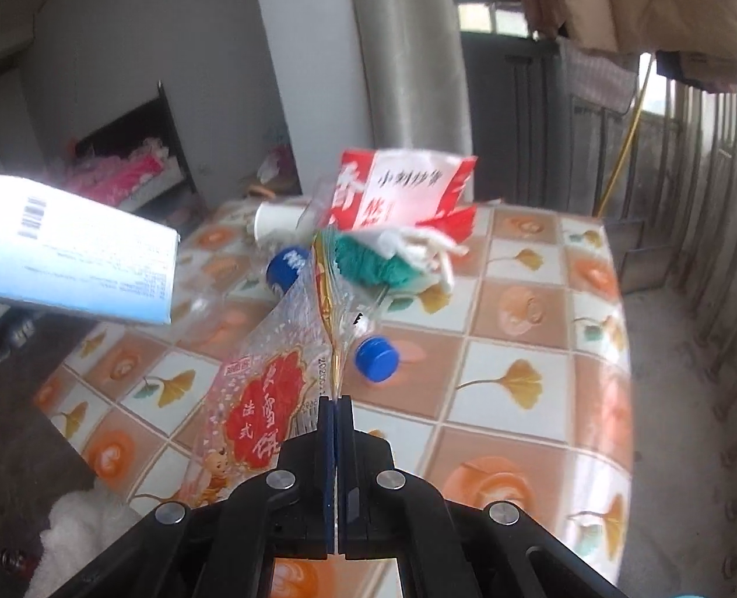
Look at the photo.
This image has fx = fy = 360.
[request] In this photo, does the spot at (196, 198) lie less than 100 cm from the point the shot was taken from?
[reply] no
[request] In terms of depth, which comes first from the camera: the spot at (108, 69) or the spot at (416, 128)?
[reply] the spot at (416, 128)
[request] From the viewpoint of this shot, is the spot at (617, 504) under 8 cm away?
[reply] no
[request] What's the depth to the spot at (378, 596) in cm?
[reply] 14.9 cm
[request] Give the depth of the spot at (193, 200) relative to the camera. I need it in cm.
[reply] 222.1 cm
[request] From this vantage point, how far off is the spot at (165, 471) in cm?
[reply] 22.8 cm
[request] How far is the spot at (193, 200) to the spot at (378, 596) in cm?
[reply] 255.1 cm
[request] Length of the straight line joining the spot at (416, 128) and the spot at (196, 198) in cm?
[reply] 189.5 cm
